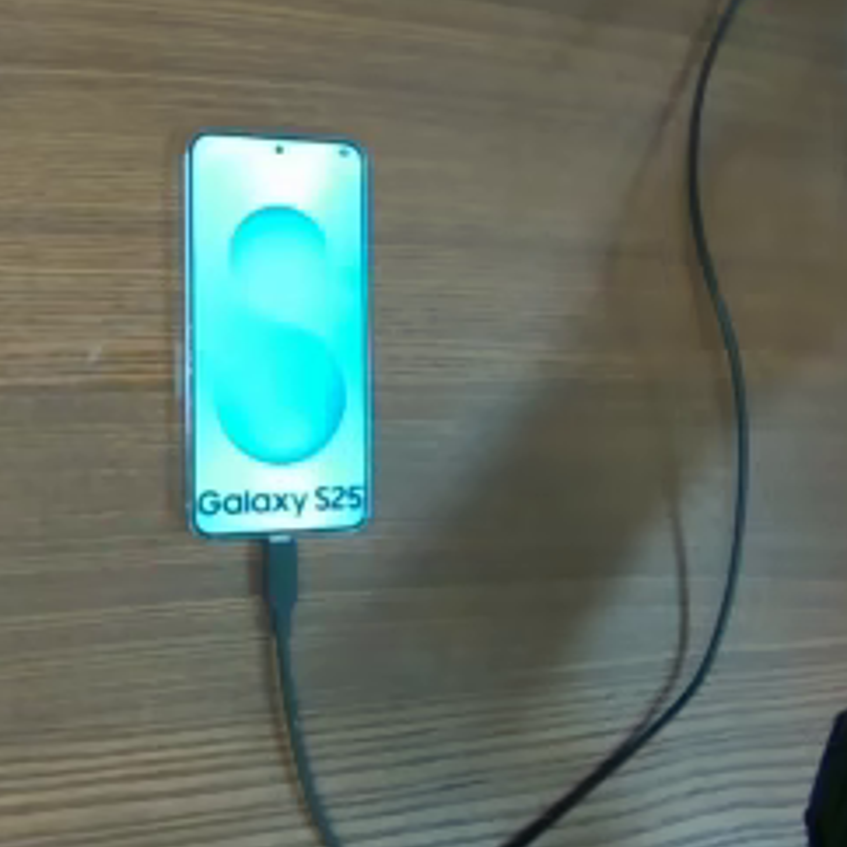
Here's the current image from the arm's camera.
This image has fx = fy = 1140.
**Measured side to side, is the phone larger than 10 centimetres?**
No.

**Guess the length of the phone.**
A ruler laid along the phone would read about 14.5 centimetres.

**Estimate depth: the phone.**
The z-distance from the camera to the phone is 41.9 centimetres.

